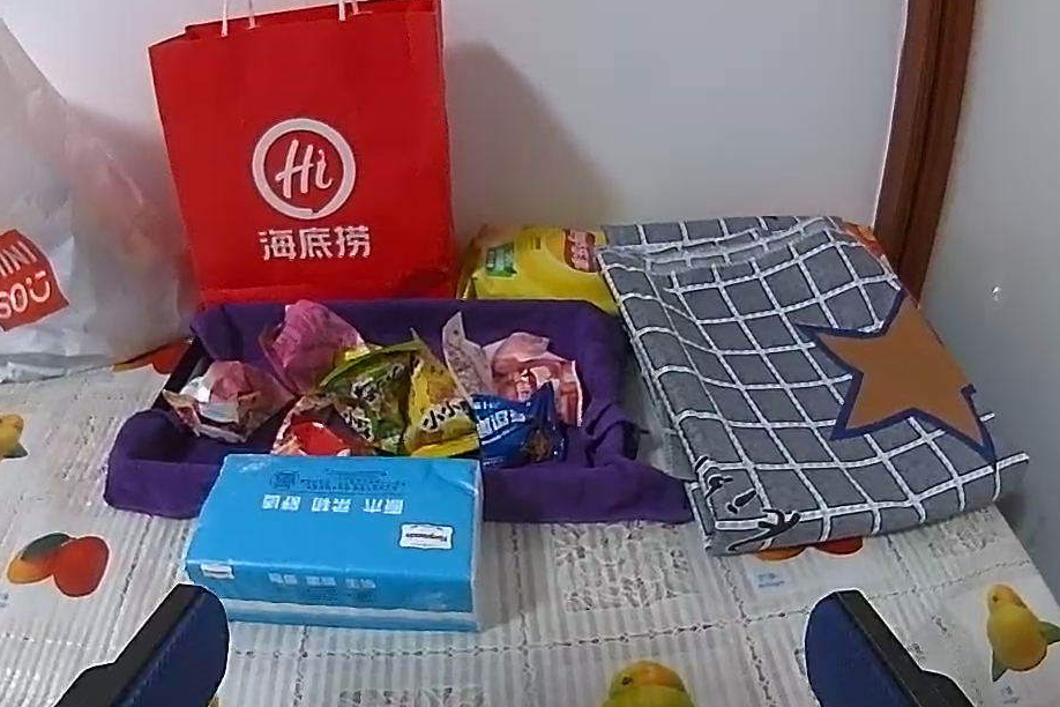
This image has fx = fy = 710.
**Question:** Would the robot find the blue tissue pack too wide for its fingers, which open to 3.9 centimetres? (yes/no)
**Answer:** yes

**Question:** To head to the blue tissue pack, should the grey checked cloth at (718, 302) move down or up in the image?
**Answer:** down

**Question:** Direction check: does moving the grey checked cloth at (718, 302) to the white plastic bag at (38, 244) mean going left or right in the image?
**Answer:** left

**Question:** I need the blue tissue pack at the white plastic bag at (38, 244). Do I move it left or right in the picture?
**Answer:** left

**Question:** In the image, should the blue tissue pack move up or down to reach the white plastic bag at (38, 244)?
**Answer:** up

